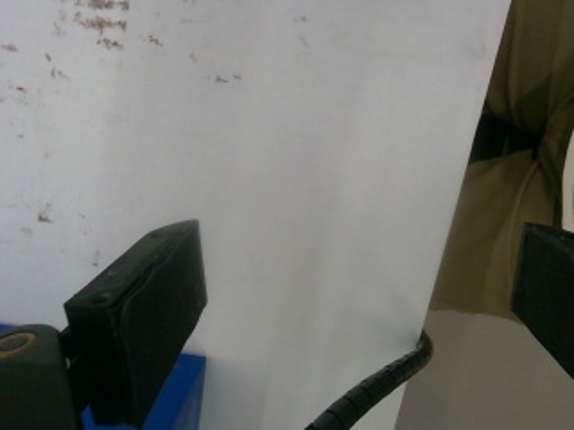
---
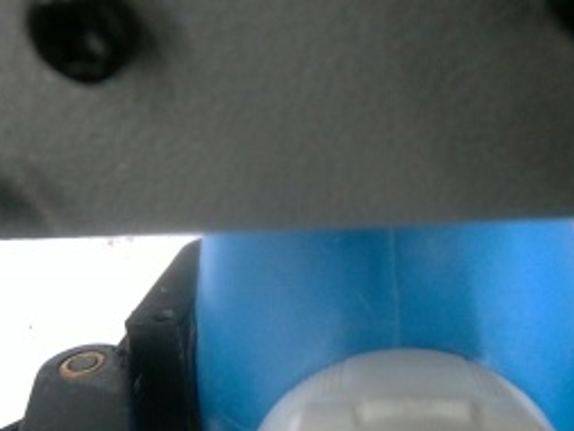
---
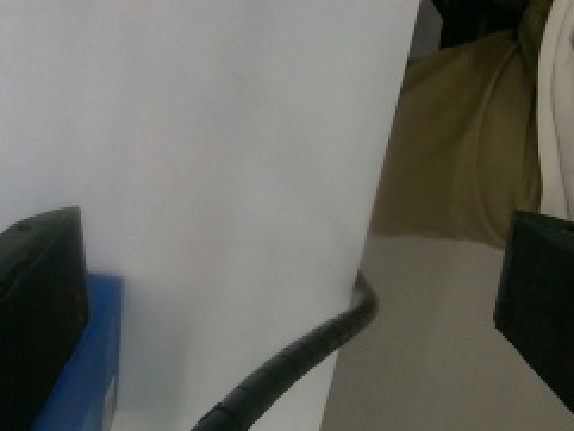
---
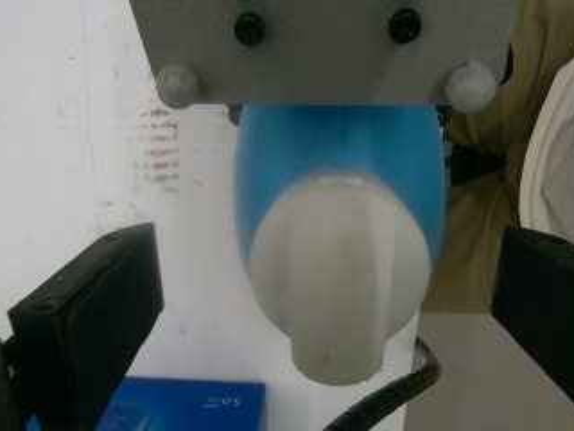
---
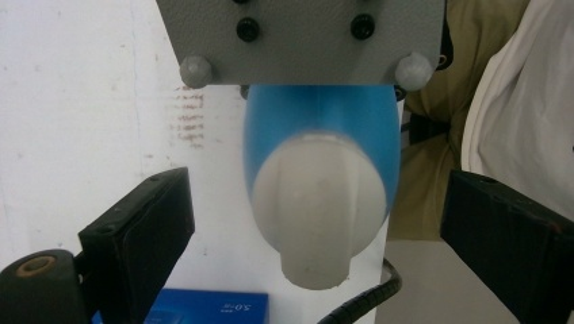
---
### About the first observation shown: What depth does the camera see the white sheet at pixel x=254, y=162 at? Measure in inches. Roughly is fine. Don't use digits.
Ten inches.

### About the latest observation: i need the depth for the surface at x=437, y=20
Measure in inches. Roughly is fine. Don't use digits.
Three inches.

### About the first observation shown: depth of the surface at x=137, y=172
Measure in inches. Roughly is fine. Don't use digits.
Ten inches.

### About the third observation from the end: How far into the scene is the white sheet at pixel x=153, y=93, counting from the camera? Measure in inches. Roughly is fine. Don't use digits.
Eleven inches.

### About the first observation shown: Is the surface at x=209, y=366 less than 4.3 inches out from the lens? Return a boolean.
False

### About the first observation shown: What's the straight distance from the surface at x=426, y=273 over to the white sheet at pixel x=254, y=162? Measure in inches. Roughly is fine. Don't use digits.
Five inches.

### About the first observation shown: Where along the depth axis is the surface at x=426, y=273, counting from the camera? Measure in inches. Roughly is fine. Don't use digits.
Ten inches.

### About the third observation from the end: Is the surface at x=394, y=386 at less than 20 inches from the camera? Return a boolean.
False

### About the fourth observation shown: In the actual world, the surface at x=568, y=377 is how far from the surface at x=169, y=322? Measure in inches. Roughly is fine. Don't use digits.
Fourteen inches.

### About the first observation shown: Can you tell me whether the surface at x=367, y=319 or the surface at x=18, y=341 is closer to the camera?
The surface at x=18, y=341.

